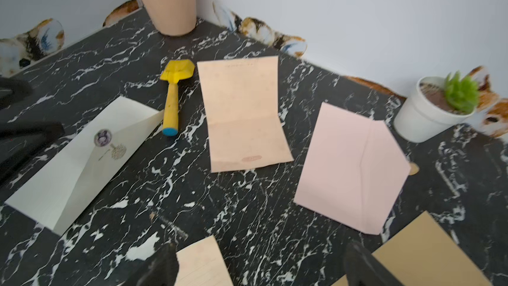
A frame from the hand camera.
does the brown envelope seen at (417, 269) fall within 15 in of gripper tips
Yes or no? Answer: yes
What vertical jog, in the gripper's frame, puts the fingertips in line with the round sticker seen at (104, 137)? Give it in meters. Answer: 0.038 m down
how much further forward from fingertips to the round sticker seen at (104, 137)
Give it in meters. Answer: 0.189 m
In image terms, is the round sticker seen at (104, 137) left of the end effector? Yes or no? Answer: yes
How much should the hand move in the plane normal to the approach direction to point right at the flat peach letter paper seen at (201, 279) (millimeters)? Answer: 66 mm left, 134 mm down
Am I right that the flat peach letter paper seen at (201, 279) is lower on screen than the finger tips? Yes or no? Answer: yes
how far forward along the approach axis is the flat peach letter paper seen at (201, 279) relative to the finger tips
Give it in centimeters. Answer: 6.6 cm
